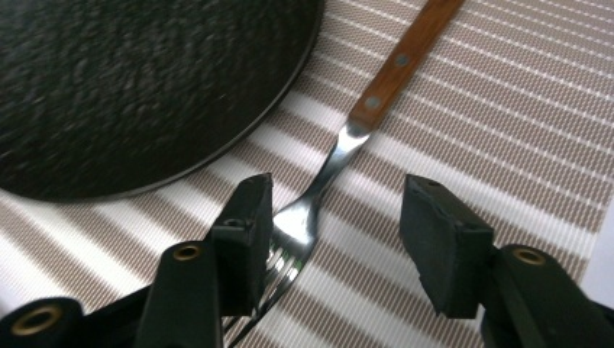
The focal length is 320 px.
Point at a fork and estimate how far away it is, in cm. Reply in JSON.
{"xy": [294, 221], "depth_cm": 14.0}
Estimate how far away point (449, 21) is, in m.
0.16
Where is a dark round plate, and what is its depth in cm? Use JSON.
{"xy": [144, 80], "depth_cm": 16.8}
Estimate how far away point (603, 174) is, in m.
0.13
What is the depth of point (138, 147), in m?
0.15
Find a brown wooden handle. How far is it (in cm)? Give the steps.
Pixel: (407, 54)
Edges: (392, 50), (417, 67)
Size in the image = √((417 - 392)² + (67 - 50)²) = 30 px
True size ≈ 1.5 cm
Depth = focal length · true size / size in the image = 320 · 1.5 / 30 = 16.0 cm
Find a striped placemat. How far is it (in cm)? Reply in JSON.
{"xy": [497, 126], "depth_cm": 14.5}
